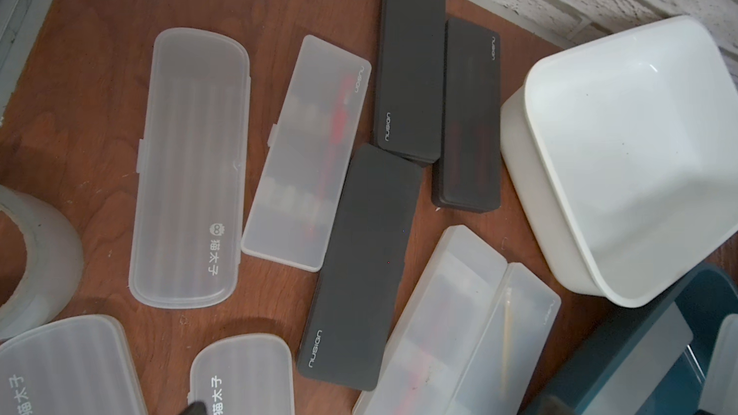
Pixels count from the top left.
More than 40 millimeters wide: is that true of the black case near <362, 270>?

yes

